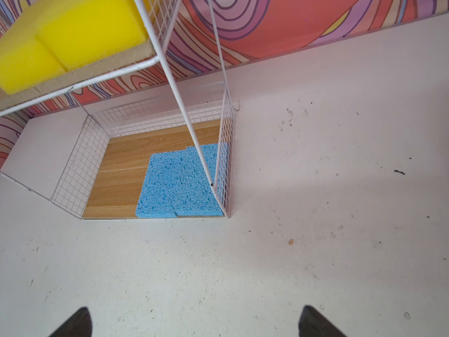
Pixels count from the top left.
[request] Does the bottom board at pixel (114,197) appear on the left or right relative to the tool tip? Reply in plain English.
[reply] Confirmed: left.
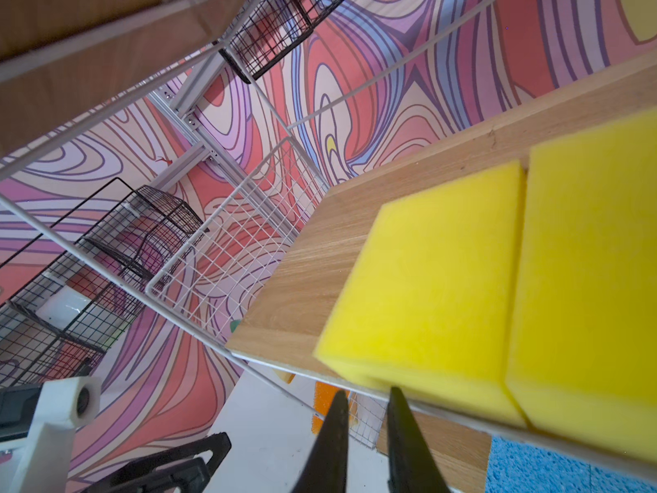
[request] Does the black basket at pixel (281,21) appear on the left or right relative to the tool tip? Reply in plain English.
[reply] Confirmed: left.
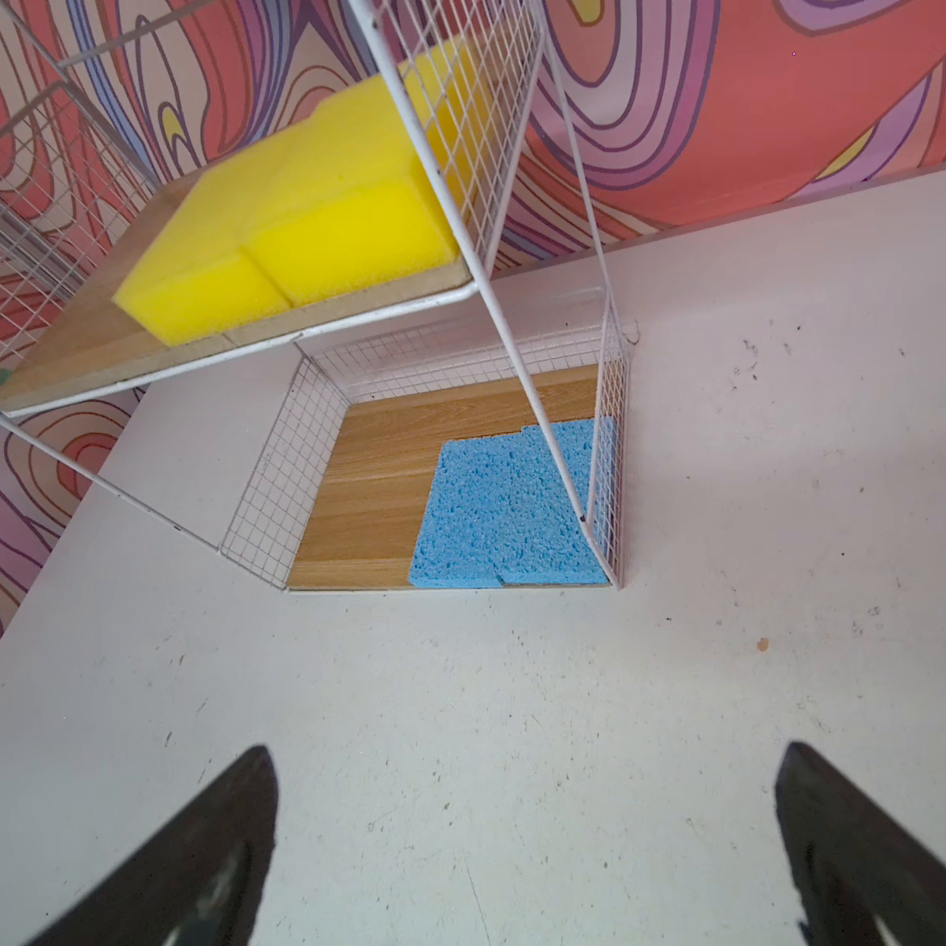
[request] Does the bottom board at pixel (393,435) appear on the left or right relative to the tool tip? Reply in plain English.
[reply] Confirmed: left.
